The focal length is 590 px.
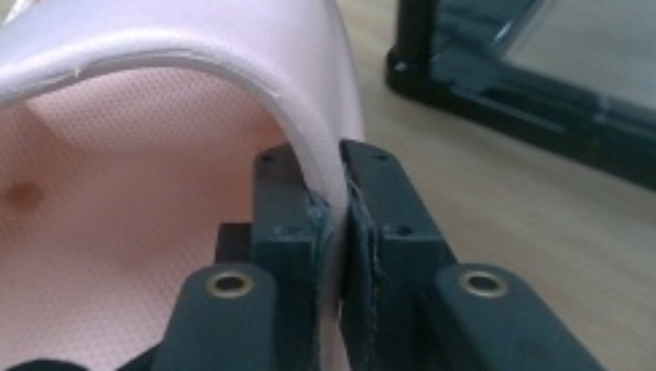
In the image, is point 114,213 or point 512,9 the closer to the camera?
point 114,213

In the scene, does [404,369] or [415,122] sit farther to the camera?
[415,122]

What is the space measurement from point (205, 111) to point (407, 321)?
105 mm

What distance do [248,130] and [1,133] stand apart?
65 mm

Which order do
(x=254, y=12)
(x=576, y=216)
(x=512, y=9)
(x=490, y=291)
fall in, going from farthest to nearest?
(x=512, y=9) → (x=576, y=216) → (x=254, y=12) → (x=490, y=291)

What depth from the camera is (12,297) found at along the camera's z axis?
5.15 inches

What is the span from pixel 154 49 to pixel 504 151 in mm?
182

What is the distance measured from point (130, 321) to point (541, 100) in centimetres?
17.8

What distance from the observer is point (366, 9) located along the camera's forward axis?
303mm

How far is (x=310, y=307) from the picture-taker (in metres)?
0.080

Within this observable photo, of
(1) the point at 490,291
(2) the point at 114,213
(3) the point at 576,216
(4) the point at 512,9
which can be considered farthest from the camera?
(4) the point at 512,9

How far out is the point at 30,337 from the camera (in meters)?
0.128

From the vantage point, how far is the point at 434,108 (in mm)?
253

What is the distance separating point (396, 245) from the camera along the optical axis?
76 millimetres

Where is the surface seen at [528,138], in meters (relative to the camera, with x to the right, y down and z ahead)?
(0.078, -0.019, 0.237)

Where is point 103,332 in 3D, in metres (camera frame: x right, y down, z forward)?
(-0.052, 0.034, 0.132)

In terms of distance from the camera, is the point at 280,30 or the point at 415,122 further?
the point at 415,122

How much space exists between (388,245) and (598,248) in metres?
0.156

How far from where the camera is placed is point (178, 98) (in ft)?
0.539

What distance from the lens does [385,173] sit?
0.094 m

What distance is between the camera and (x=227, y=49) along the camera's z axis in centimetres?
8.1

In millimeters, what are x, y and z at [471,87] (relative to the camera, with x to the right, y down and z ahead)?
(58, -40, 244)
